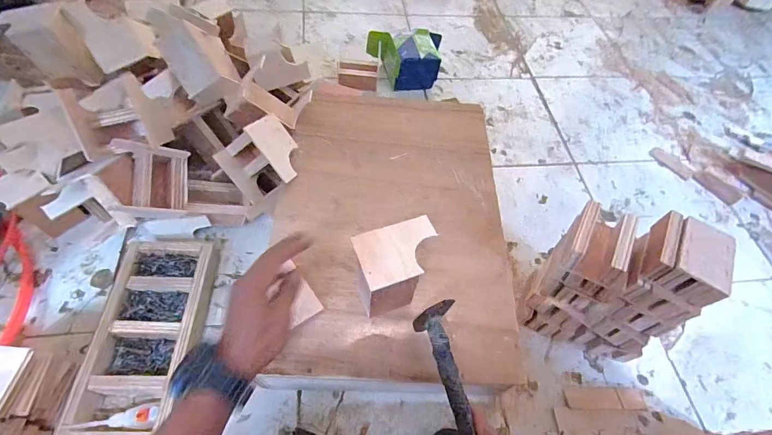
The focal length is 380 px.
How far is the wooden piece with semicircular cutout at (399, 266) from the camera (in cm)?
48.9
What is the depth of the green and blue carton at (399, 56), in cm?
96.1
